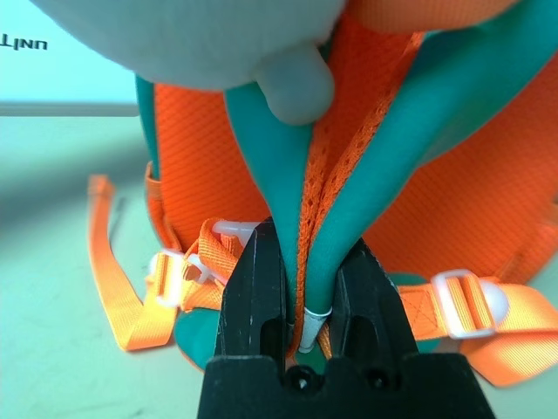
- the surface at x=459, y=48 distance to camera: 7.2 centimeters.
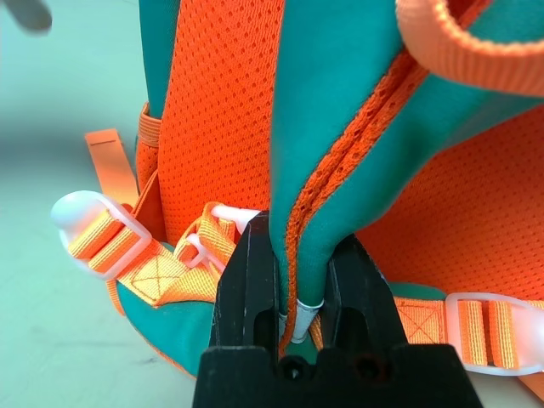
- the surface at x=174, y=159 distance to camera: 15.3 centimeters.
